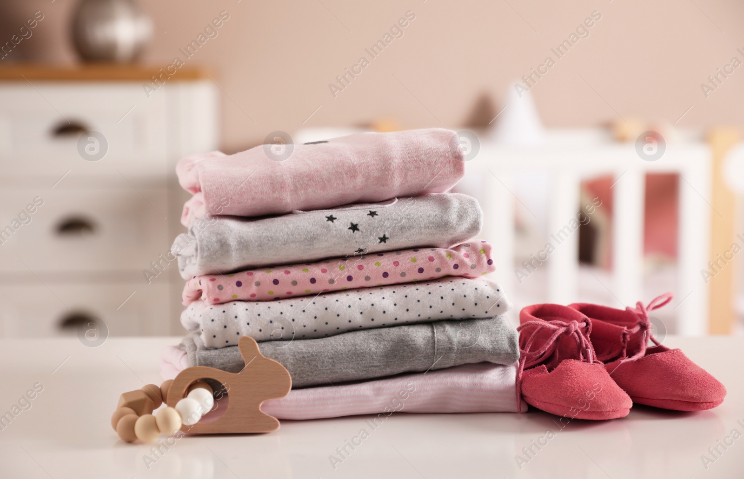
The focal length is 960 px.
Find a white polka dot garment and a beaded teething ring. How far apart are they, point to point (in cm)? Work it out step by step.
White polka dot garment: pixel (346, 310), depth ≈ 61.4 cm
Beaded teething ring: pixel (166, 418), depth ≈ 55.2 cm
Offset in the image plane ≈ 11.7 cm
Depth offset = 61.4 - 55.2 = 6.2 cm
Distance = √(offset in the image plane² + depth offset²) = √(11.7² + 6.2²) = 13.2 cm
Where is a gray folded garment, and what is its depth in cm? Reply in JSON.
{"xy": [374, 352], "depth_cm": 60.9}
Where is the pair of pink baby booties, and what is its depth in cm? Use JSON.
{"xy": [605, 364], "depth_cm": 64.6}
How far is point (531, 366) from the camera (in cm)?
64.3
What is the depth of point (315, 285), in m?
0.62
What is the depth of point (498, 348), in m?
0.62
